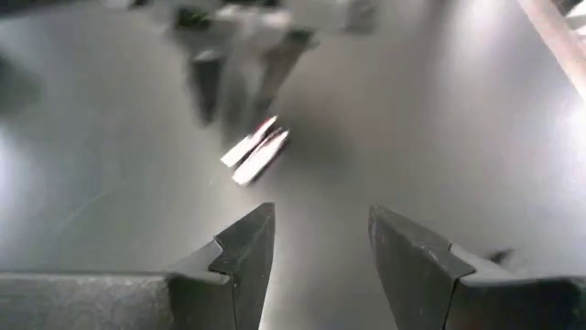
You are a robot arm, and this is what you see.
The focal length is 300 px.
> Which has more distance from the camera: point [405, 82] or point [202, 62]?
point [405, 82]
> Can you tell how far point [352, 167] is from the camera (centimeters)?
23.6 centimetres
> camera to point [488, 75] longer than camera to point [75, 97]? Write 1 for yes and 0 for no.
0
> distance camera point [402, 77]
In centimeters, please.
26.6 centimetres
